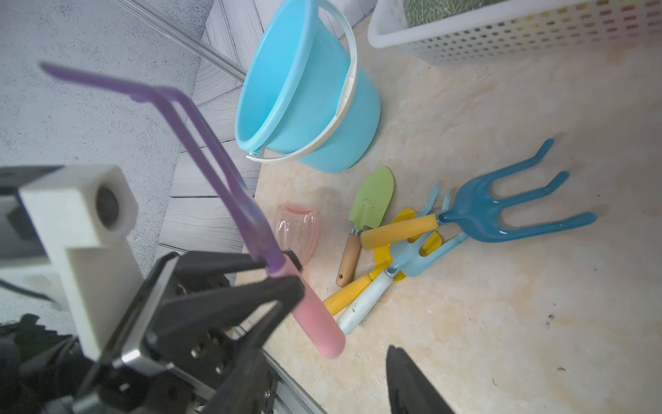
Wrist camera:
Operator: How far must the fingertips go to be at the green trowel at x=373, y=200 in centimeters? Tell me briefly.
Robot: Roughly 27.6 centimetres.
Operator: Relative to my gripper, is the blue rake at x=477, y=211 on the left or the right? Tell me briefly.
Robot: Confirmed: right.
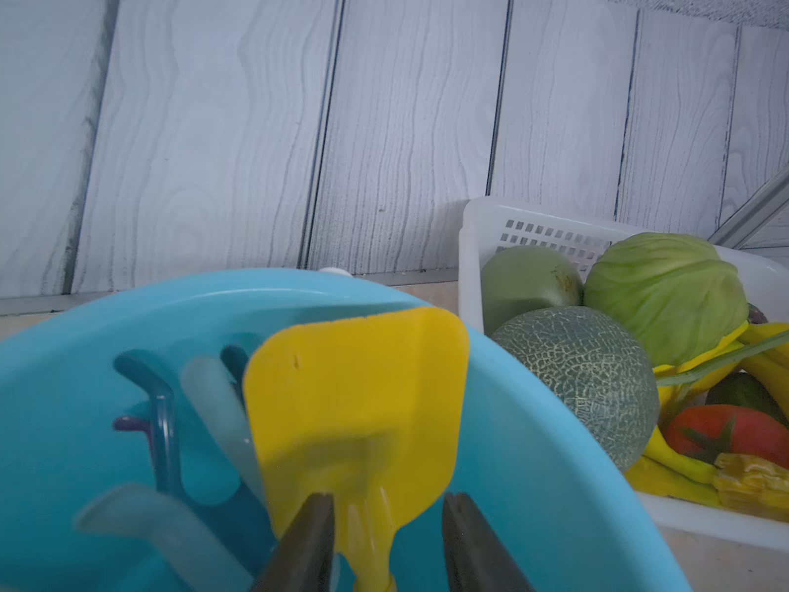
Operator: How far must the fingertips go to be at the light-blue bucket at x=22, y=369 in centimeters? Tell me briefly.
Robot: Roughly 10.7 centimetres.
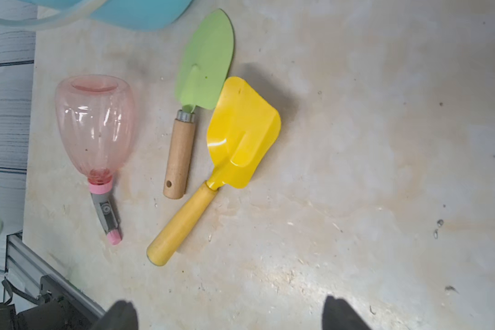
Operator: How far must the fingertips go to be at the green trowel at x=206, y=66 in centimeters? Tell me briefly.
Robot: Roughly 23.9 centimetres.
